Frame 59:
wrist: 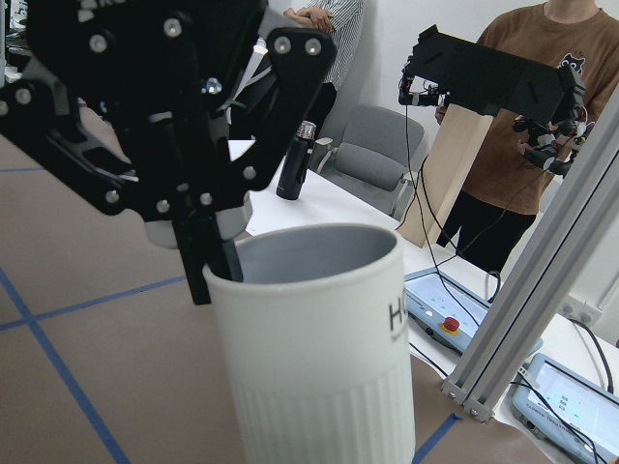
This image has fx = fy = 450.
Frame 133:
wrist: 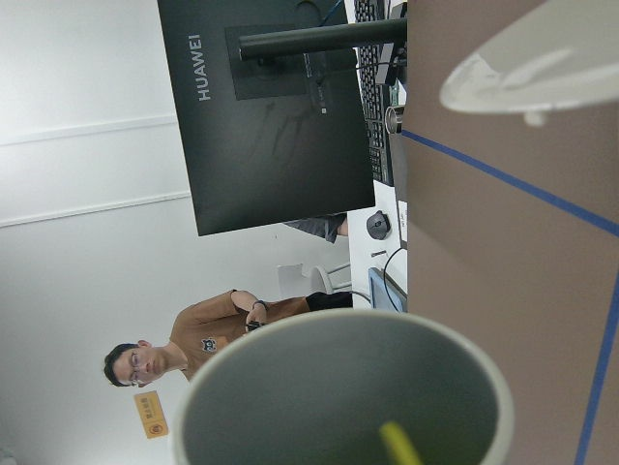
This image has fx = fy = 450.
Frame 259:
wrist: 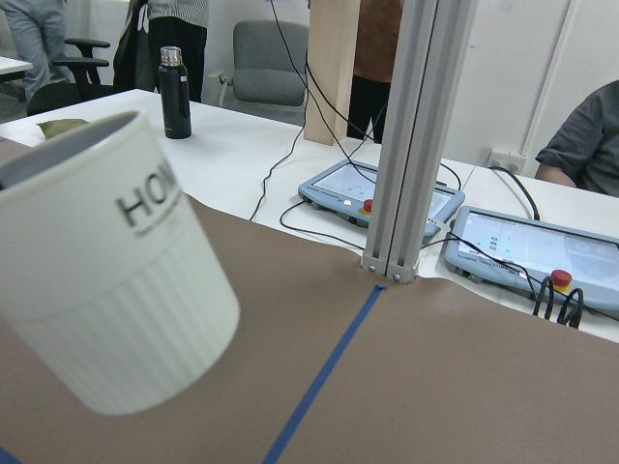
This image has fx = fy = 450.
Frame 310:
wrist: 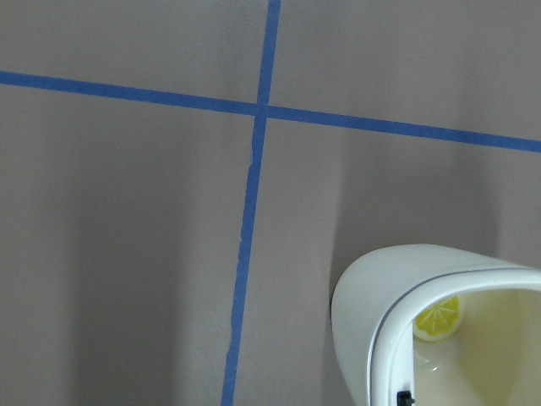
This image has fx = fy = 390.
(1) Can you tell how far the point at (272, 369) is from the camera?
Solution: approximately 0.334 m
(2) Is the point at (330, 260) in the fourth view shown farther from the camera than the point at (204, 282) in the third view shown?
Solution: yes
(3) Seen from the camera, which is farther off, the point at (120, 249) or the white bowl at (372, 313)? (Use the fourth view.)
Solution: the point at (120, 249)
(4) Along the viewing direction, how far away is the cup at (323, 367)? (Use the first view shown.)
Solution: approximately 0.185 m
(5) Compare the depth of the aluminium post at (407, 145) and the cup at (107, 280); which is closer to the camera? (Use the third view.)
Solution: the cup
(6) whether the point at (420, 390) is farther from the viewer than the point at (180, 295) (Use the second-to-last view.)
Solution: yes
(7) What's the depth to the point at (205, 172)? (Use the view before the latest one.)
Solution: approximately 1.047 m
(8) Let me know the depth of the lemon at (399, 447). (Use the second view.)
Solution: approximately 0.175 m
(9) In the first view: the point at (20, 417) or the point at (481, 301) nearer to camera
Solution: the point at (20, 417)
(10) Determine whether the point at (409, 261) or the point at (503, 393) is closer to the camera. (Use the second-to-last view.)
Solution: the point at (503, 393)
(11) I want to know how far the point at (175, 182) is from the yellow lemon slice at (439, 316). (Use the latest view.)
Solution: approximately 0.250 m
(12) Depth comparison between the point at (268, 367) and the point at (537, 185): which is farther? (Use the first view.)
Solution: the point at (537, 185)
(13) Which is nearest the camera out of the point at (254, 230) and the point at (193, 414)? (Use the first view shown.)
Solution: the point at (193, 414)
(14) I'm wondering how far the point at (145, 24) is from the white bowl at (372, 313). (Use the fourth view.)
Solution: approximately 0.276 m
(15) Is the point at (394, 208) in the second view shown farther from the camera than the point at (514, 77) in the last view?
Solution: yes
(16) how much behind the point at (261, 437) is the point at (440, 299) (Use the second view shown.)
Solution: approximately 0.528 m
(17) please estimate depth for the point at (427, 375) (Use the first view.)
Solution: approximately 0.629 m
